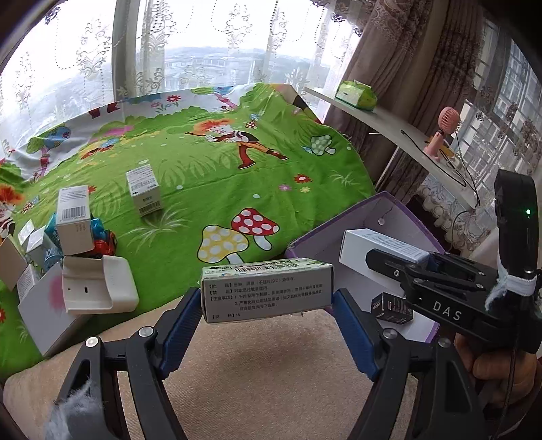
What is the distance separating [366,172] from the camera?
1.369 feet

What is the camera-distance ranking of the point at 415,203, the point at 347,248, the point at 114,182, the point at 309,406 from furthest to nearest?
the point at 415,203, the point at 114,182, the point at 347,248, the point at 309,406

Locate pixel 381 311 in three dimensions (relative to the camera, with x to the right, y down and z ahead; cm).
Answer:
(20.0, 13.6, 30.6)

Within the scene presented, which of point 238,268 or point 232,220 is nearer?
point 238,268

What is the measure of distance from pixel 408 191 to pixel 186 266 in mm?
1611

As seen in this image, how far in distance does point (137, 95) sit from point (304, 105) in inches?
20.47

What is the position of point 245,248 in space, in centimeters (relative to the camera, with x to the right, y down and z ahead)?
(-2.7, 1.8, 25.5)

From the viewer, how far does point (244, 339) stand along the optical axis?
0.133 meters

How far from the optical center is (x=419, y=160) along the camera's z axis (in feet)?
1.354

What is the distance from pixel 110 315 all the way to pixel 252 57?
0.819 m

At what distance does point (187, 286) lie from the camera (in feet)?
0.684

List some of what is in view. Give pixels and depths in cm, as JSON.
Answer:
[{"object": "small dark box", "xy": [393, 308], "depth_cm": 30.5}, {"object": "green-and-white medicine box", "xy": [266, 291], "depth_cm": 10.0}, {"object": "white case", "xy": [98, 288], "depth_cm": 16.0}, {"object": "green cartoon cloth", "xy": [220, 169], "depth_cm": 35.0}, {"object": "tissue pack", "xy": [356, 95], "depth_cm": 51.7}, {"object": "toy car", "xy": [105, 244], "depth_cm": 18.9}]

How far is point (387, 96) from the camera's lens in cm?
85.2

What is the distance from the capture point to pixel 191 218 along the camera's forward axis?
0.880 feet

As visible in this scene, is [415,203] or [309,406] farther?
[415,203]

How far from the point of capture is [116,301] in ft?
0.490

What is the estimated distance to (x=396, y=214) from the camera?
1.316 ft

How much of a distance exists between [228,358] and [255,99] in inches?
24.40
